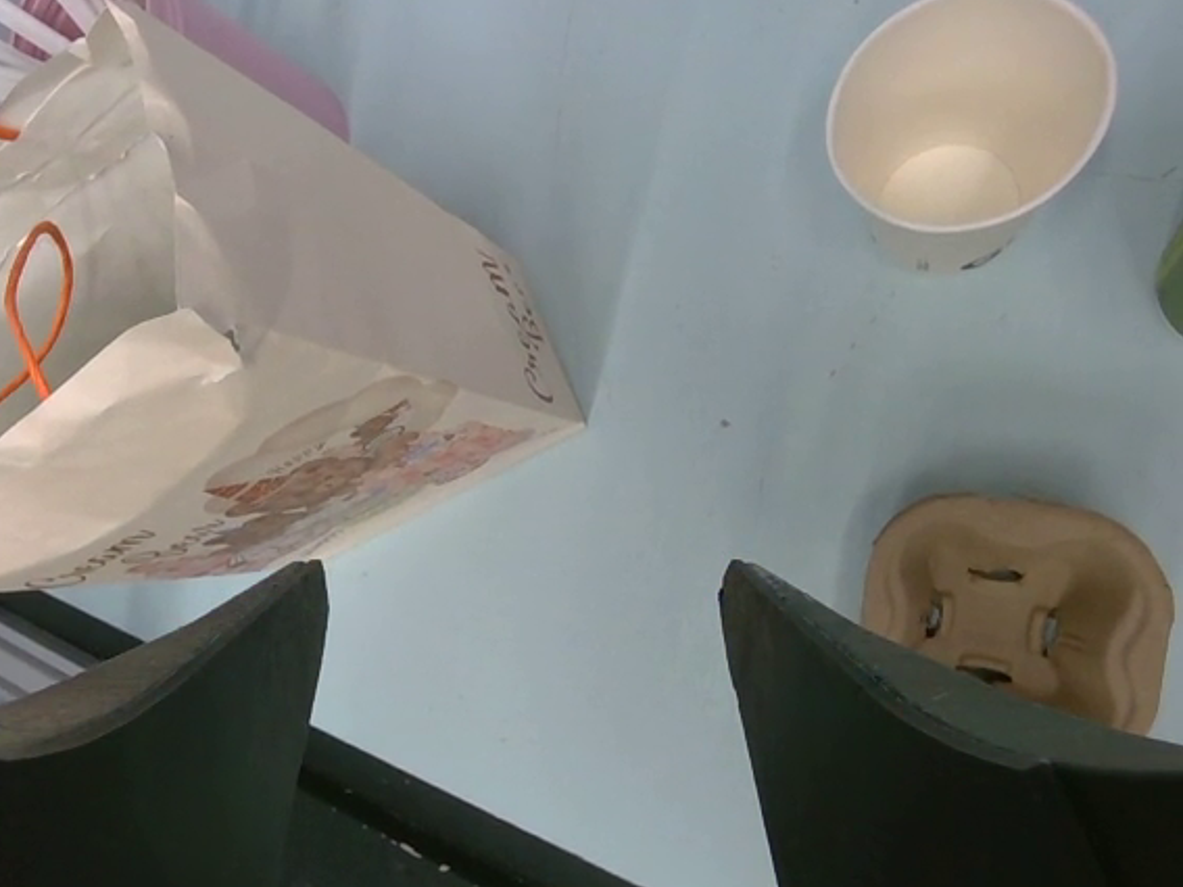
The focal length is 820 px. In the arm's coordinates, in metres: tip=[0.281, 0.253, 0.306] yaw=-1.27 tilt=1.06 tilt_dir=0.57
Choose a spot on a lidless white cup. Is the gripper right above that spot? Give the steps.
Lidless white cup: at (971, 107)
Spot straight below the gripper: (781, 576)
Offset right in the picture ~ 0.094 m
Offset up in the picture ~ 0.196 m
Picture right, in the arm's axes = (cos(yaw), sin(yaw)) = (cos(-1.27), sin(-1.27)) = (0.296, -0.955)
Picture up, in the arm's axes = (-sin(yaw), cos(yaw)) = (0.955, 0.296)
Move = offset right * picture right + offset up * picture up = 0.094 * (0.296, -0.955) + 0.196 * (0.955, 0.296) = (0.215, -0.032) m
Target = tip + move = (0.281, 0.253) + (0.215, -0.032) = (0.496, 0.221) m
Distance to move = sqrt(0.215**2 + (-0.032)**2) = 0.217 m
Lined up (within 0.02 m)? 0.217 >= 0.02, so no
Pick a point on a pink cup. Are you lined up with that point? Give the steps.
Pink cup: at (215, 26)
Spot straight below the gripper: (781, 576)
Offset right in the picture ~ -0.257 m
Offset up in the picture ~ 0.293 m
Picture right, in the arm's axes = (cos(yaw), sin(yaw)) = (cos(-1.27), sin(-1.27)) = (0.296, -0.955)
Picture up, in the arm's axes = (-sin(yaw), cos(yaw)) = (0.955, 0.296)
Move = offset right * picture right + offset up * picture up = -0.257 * (0.296, -0.955) + 0.293 * (0.955, 0.296) = (0.204, 0.332) m
Target = tip + move = (0.281, 0.253) + (0.204, 0.332) = (0.485, 0.585) m
Distance to move = sqrt(0.204**2 + 0.332**2) = 0.390 m
Lined up (within 0.02 m)? 0.390 >= 0.02, so no
